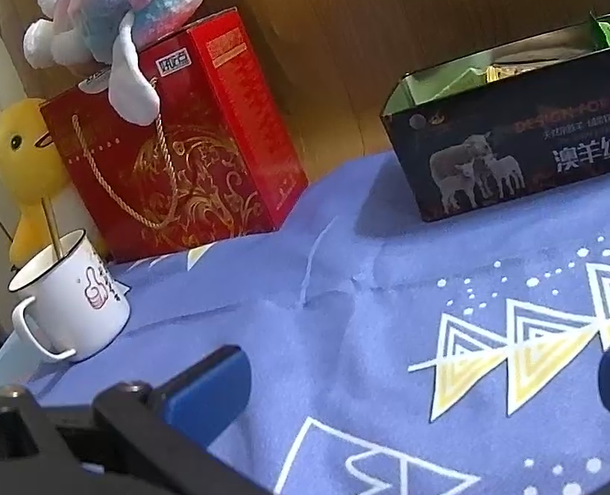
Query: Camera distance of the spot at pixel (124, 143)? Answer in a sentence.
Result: From the lens, the spot at pixel (124, 143) is about 20.3 in away.
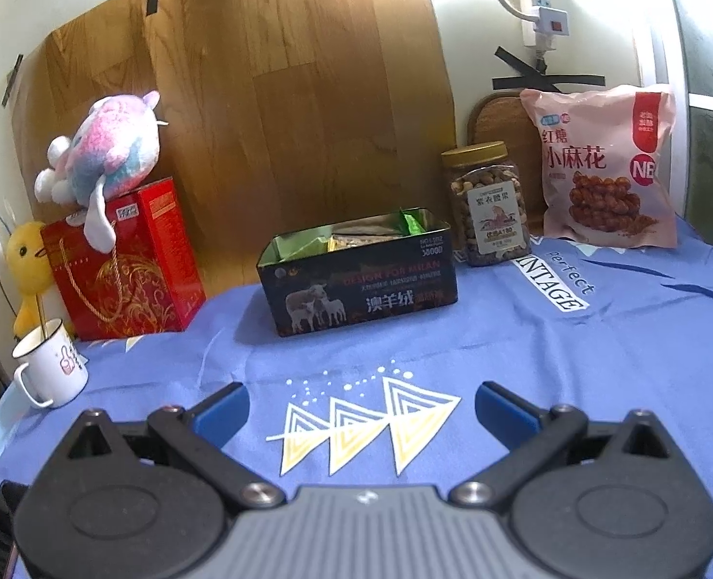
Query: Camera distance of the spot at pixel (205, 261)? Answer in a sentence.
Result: From the lens, the spot at pixel (205, 261) is about 21.5 in away.
